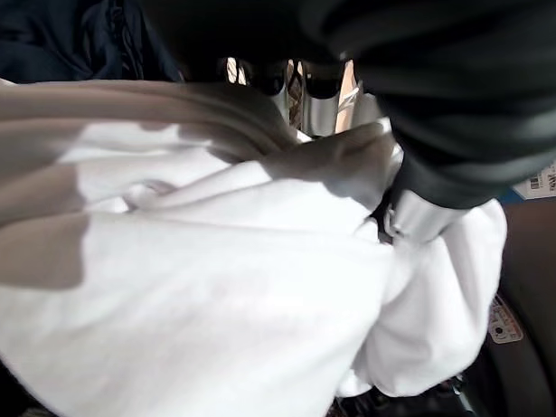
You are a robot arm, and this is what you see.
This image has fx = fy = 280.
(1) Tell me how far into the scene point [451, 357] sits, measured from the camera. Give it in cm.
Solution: About 10.2 cm
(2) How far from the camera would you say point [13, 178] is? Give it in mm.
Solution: About 94 mm
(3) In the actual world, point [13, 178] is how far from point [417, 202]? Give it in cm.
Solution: About 13.1 cm
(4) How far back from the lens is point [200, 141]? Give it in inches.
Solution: About 3.9 in
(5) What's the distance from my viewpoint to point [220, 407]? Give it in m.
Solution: About 0.063 m
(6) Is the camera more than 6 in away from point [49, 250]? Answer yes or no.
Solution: No
